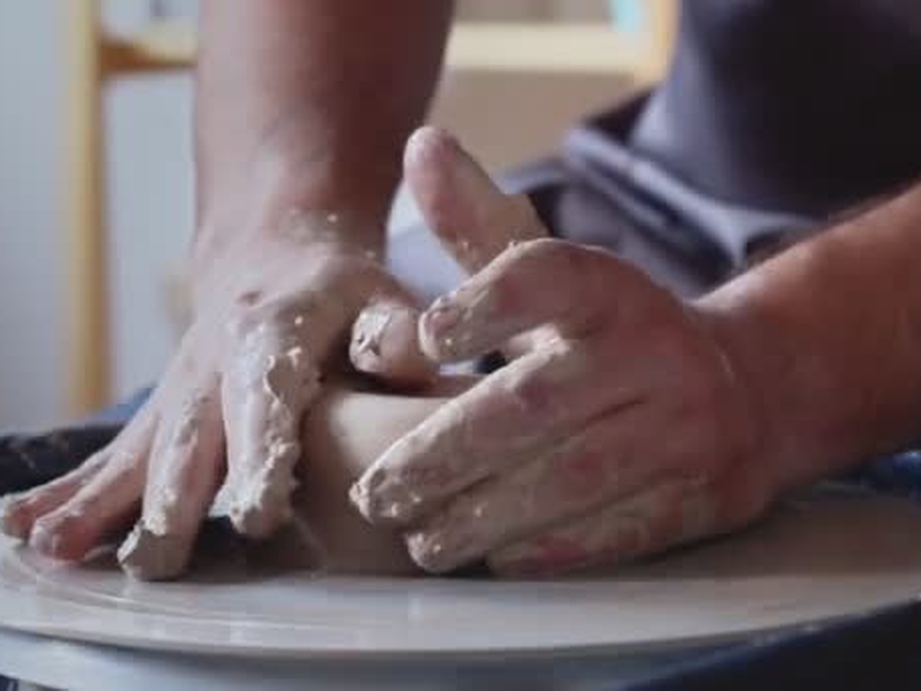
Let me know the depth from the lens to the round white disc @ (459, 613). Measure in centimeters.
83.3 centimeters
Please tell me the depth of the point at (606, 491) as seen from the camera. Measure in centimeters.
88.5 centimeters
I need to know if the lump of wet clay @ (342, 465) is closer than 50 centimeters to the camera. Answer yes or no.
no
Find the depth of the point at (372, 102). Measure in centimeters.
125.1 centimeters
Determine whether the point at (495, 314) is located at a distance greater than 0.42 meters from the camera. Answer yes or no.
yes
